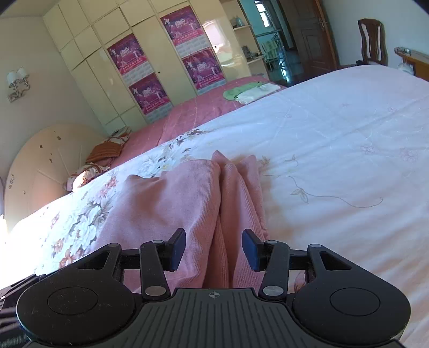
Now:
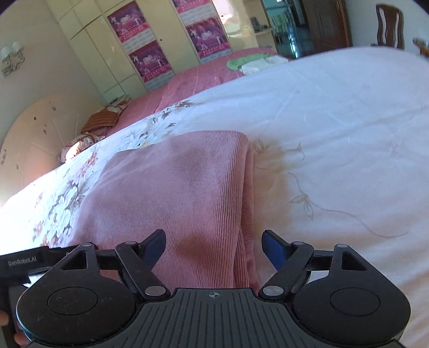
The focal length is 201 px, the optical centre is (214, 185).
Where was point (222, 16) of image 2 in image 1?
[215, 47]
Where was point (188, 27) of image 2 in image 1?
[184, 59]
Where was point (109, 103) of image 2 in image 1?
[111, 135]
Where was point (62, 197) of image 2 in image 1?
[83, 215]
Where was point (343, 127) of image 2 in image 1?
[326, 139]
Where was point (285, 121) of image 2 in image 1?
[282, 140]
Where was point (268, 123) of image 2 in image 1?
[268, 142]
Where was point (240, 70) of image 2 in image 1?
[237, 99]
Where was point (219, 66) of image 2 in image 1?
[216, 97]
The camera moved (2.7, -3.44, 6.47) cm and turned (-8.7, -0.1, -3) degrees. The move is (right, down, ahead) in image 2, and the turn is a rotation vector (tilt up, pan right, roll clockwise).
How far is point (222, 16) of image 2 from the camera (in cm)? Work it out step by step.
Match in image 1: (215, 47)
Lens distortion: too large to triangulate
Estimated depth ~ 167.5 cm
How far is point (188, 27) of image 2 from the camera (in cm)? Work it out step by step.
Match in image 1: (184, 59)
Lens distortion: too large to triangulate
Estimated depth ~ 174.2 cm
